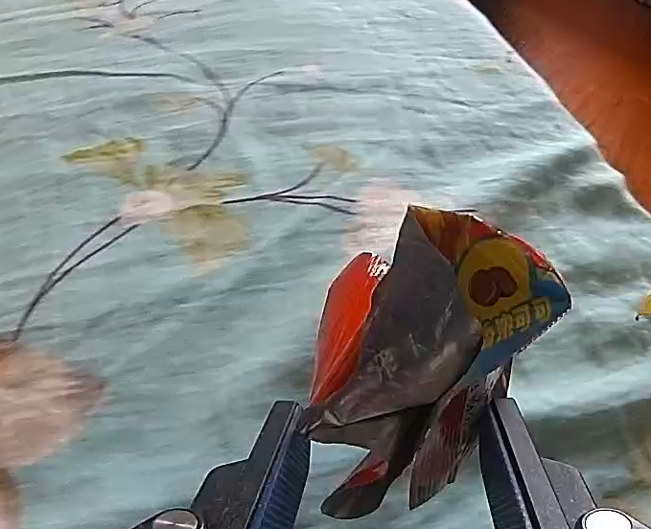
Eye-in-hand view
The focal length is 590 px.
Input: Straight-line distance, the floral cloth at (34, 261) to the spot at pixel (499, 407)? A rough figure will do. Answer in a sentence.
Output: The Euclidean distance from the floral cloth at (34, 261) to the spot at pixel (499, 407) measures 0.16 metres.
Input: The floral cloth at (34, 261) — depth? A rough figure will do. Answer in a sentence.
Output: In camera coordinates, the floral cloth at (34, 261) has a depth of 0.19 metres.
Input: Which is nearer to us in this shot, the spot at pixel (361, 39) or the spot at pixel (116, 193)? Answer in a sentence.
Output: Between the spot at pixel (361, 39) and the spot at pixel (116, 193), the one more in the foreground is the spot at pixel (116, 193).
